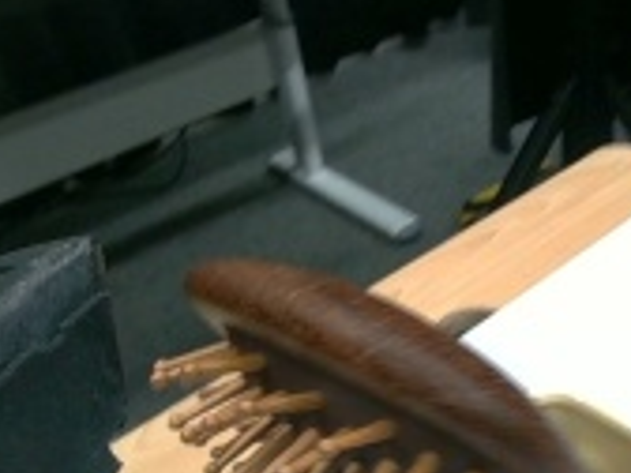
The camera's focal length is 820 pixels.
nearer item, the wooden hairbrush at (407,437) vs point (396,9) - the wooden hairbrush at (407,437)
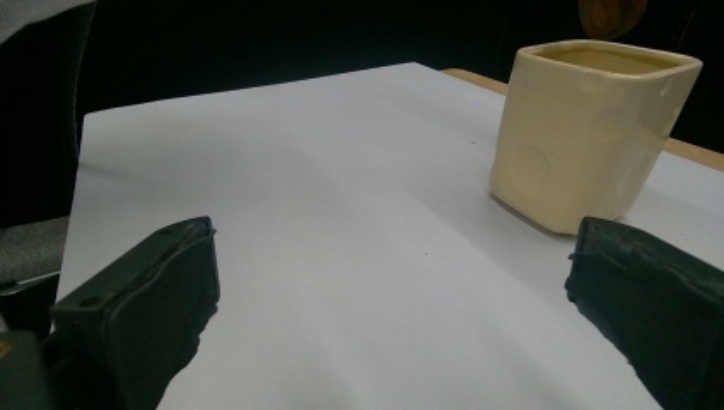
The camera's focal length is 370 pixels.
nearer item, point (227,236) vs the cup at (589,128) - the cup at (589,128)
